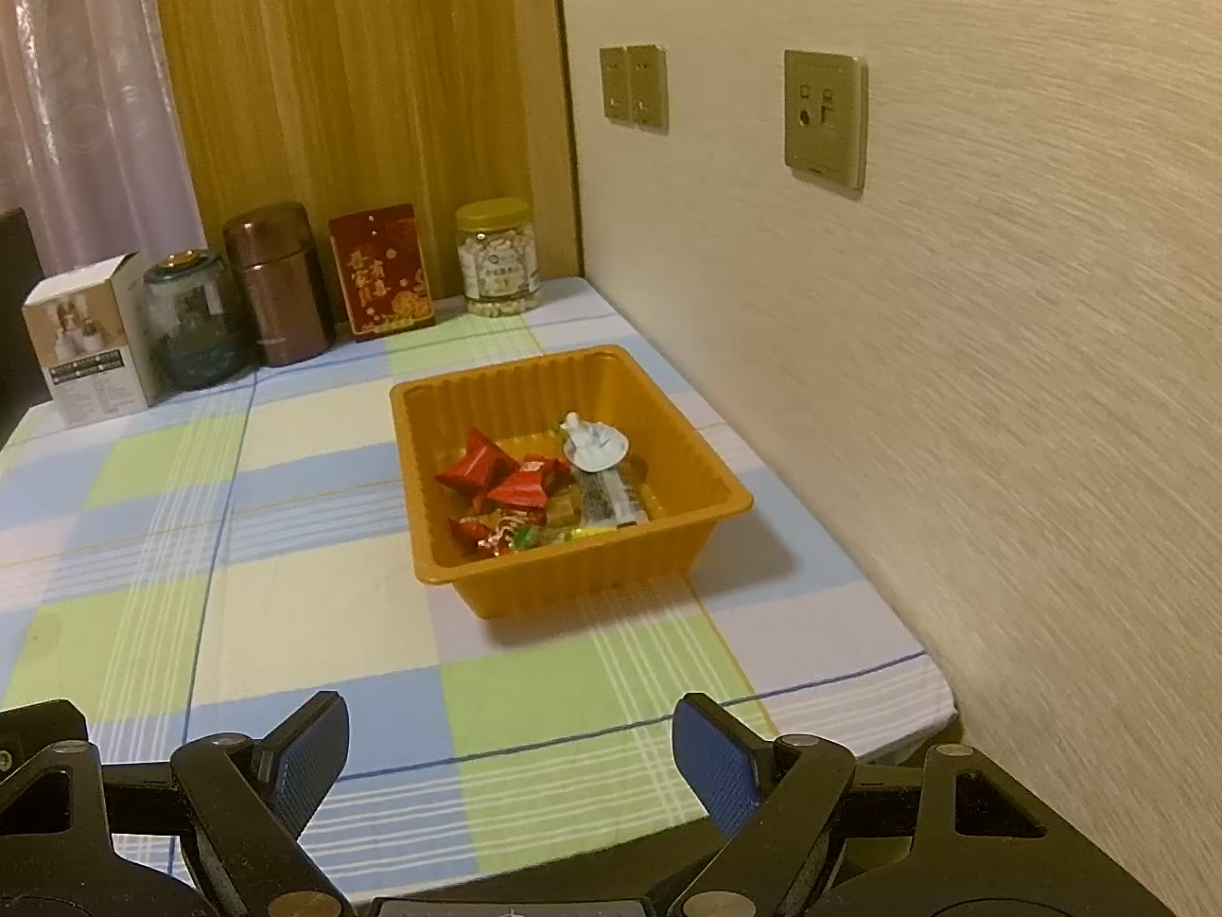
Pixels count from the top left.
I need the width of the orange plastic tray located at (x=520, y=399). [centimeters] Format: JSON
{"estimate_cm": 21.3}
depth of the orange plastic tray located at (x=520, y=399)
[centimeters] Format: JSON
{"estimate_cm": 62.6}
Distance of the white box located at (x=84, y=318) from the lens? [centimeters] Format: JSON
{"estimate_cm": 71.8}
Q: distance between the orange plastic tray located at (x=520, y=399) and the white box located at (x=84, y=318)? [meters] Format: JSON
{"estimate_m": 0.550}
